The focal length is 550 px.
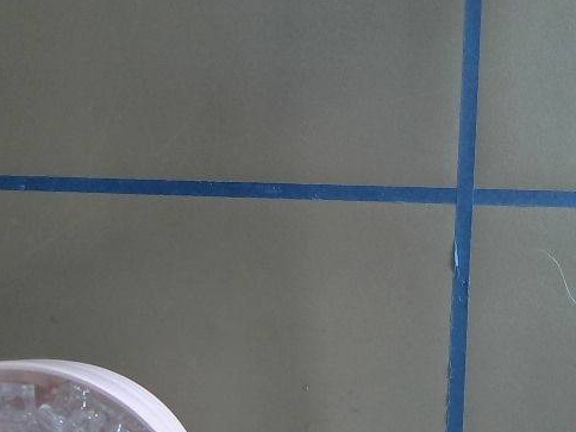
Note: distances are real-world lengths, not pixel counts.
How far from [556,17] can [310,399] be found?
28.4 cm

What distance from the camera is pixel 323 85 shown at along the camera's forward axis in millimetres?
352

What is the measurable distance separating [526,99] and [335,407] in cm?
22.8

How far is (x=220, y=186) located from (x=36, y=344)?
0.164 m

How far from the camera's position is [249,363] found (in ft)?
1.164

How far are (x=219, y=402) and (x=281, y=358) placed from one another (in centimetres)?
5.0

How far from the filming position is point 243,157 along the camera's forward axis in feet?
1.169

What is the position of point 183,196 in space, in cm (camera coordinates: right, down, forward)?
(-6.8, -1.2, 36.0)

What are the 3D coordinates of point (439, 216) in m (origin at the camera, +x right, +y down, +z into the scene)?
(0.095, 0.000, 0.345)

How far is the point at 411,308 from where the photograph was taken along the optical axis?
1.136 ft

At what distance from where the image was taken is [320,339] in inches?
13.82

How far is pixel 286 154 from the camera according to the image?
354 millimetres

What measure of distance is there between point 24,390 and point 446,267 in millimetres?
271

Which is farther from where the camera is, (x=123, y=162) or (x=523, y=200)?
(x=123, y=162)

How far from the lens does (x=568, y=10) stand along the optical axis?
0.340 meters

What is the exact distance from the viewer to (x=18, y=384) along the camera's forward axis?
0.332 metres

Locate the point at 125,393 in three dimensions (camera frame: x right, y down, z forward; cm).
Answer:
(-8.1, 8.9, 27.4)

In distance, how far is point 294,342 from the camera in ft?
1.157

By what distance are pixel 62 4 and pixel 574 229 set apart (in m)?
0.359
